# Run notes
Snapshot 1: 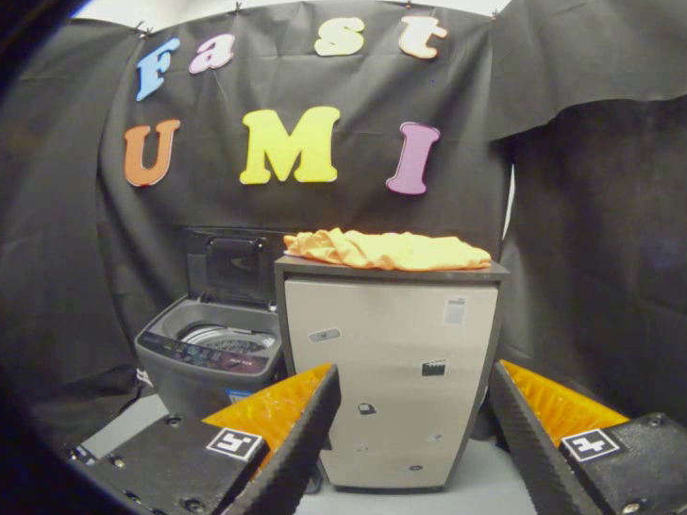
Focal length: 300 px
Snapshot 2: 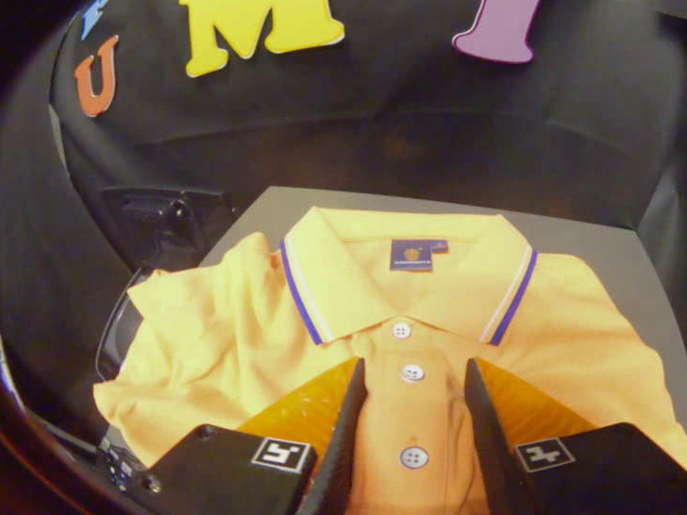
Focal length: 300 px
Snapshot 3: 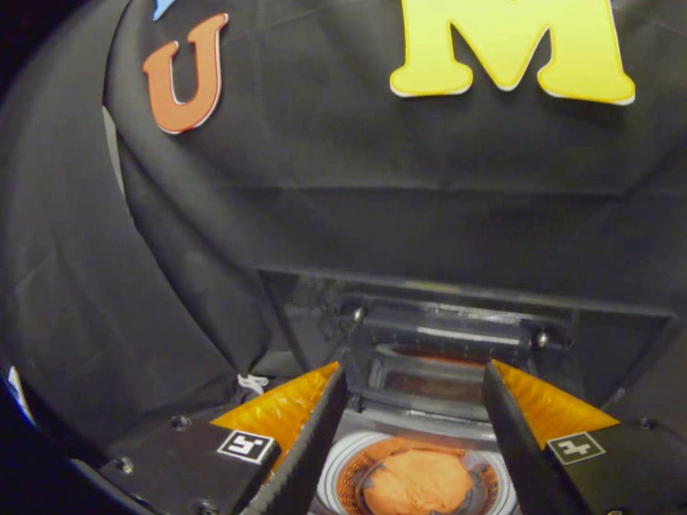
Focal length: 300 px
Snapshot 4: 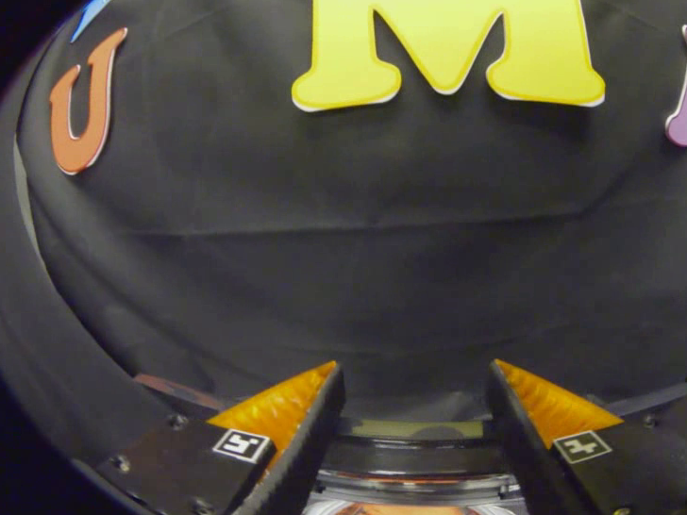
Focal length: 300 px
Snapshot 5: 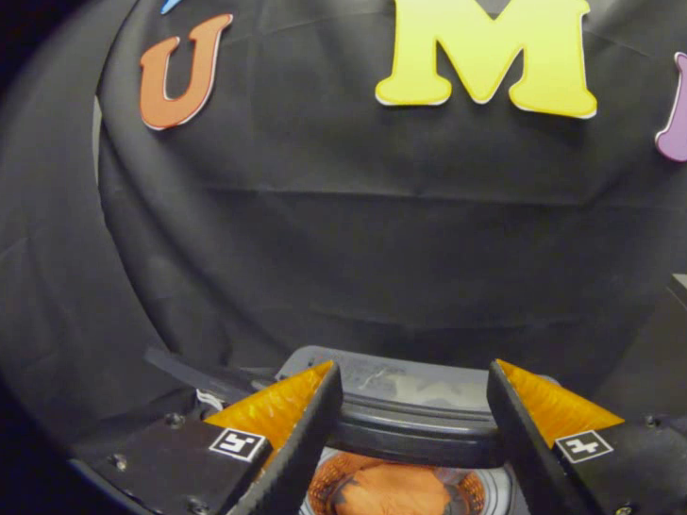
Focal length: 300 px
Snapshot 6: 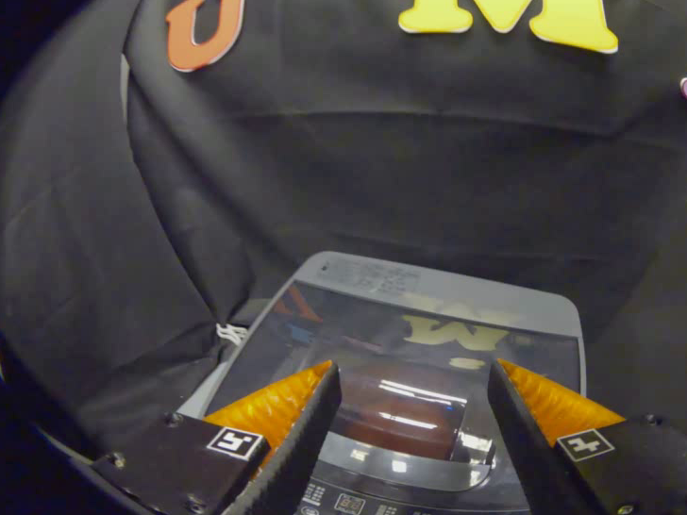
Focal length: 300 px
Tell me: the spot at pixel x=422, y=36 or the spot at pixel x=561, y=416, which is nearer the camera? spot at pixel x=561, y=416
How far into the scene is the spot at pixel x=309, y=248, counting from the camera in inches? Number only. 30.8
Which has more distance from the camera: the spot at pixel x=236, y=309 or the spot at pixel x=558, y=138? spot at pixel x=236, y=309
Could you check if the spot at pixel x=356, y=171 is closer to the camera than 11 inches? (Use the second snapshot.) no
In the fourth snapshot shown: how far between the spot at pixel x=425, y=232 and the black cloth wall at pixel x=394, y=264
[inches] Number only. 2.8
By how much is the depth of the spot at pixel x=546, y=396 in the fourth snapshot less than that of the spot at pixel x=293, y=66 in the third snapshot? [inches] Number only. 12.9
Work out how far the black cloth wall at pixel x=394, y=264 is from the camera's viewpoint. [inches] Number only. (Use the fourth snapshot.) 16.6
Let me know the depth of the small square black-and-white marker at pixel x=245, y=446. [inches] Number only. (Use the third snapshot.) 2.7
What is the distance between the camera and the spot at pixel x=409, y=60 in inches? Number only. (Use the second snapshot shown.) 15.9
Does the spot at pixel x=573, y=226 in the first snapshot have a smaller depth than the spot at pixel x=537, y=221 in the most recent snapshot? no
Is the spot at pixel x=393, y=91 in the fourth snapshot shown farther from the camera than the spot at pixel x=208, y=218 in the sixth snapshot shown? no
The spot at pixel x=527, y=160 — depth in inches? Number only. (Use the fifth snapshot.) 15.9
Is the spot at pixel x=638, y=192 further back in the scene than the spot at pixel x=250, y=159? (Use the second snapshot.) no
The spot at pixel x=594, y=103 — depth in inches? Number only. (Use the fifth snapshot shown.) 11.8
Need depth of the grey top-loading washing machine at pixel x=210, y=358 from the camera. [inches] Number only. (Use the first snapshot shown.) 15.5
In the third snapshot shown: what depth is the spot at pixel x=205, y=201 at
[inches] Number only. 27.0
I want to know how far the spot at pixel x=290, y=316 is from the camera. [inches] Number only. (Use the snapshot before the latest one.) 29.2
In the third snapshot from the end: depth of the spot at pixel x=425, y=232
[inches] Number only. 15.2
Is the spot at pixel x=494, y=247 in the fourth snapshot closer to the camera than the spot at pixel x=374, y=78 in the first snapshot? yes
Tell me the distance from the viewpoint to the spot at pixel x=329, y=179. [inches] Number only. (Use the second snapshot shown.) 26.1
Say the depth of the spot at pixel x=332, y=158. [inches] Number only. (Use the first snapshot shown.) 40.4
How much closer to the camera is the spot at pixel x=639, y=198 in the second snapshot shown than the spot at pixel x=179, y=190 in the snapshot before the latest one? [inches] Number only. 10.6
